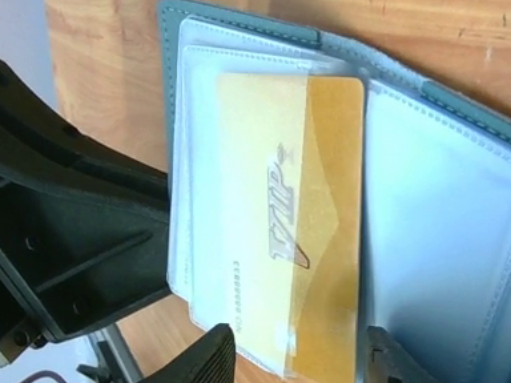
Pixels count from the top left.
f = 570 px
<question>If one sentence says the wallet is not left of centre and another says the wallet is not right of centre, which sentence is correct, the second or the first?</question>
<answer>The first</answer>
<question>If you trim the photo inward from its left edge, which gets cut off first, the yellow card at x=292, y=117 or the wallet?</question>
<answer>The yellow card</answer>
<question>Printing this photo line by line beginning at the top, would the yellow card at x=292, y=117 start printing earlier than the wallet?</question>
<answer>Yes</answer>
